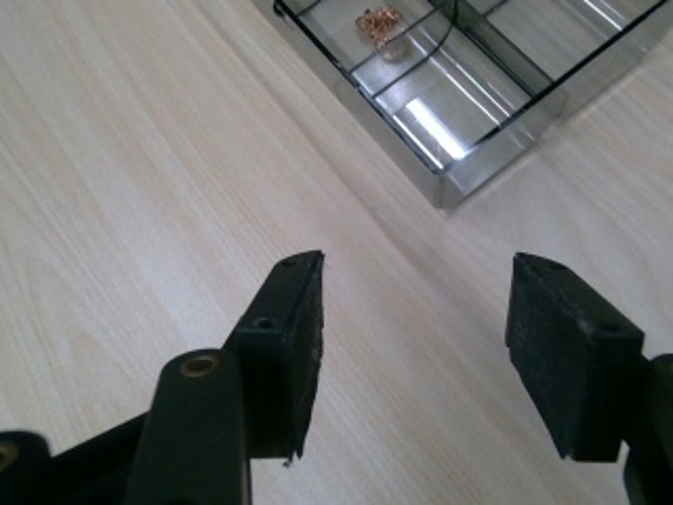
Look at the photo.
> Do you think the surface at (606, 365) or the small coppery trinket @ (381, 24) is closer to the camera?
Options: the surface at (606, 365) | the small coppery trinket @ (381, 24)
the surface at (606, 365)
> Do you think the surface at (352, 66) or the surface at (608, 295) is closer to the camera?
Options: the surface at (352, 66) | the surface at (608, 295)
the surface at (608, 295)
> Estimate the camera's range to the surface at (148, 295).
Options: 0.068 m | 0.337 m | 0.116 m | 0.198 m
0.198 m
> What's the depth of the surface at (108, 337) in this frame?
Options: 0.197 m | 0.705 m | 0.104 m | 0.372 m
0.197 m
> Does the surface at (104, 285) lie beyond 0.12 m of the camera?
Options: No | Yes
Yes
> Find the depth of the surface at (404, 34).
Options: 0.382 m | 0.204 m
0.204 m
